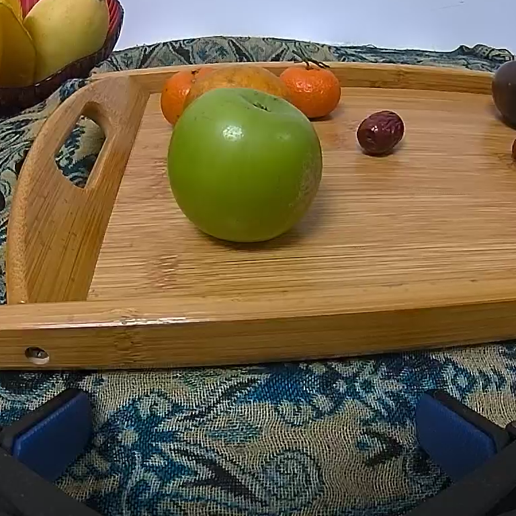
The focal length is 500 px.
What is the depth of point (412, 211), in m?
0.22
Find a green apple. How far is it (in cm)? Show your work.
Position in the image: (245, 153)
Edges: (169, 147), (318, 184)
Apparent span = √((318 - 169)² + (184 - 147)²) = 154 px
True span ≈ 5.8 cm
Distance from the camera = focal length × true span / apparent span = 500 × 5.8 / 154 = 18.8 cm
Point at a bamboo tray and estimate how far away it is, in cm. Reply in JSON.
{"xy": [432, 244], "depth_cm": 20.4}
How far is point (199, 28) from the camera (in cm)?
62.8
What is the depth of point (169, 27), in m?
0.62
